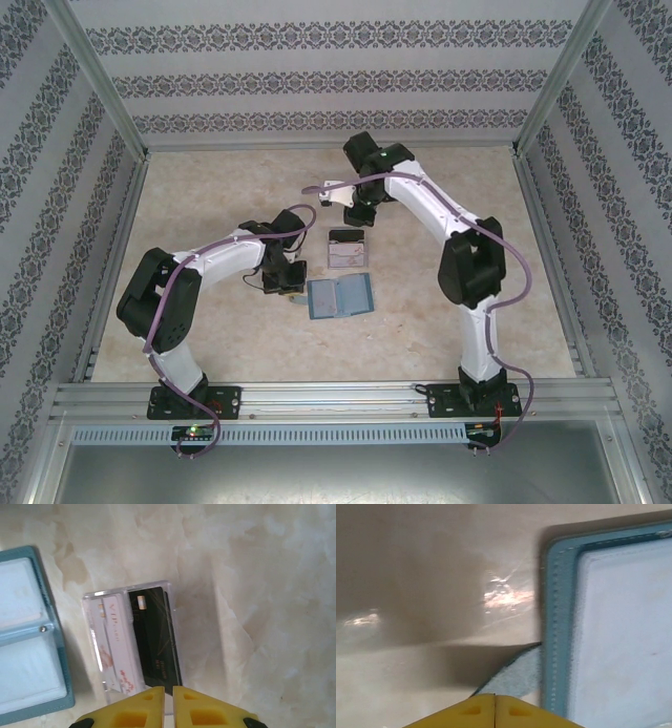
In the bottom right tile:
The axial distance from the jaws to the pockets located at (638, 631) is three centimetres.
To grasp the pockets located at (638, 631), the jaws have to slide right.
